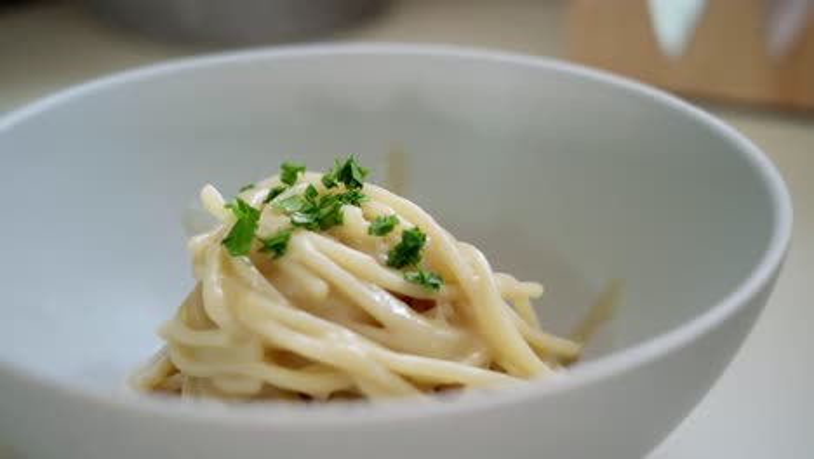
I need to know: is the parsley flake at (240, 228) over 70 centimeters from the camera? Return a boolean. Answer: false
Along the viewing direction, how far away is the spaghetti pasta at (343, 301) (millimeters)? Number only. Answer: 348
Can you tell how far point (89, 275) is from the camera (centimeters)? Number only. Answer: 39.4
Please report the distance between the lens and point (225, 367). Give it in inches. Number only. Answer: 13.3
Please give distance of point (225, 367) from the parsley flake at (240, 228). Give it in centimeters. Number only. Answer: 3.1
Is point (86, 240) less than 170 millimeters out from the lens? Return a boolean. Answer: false
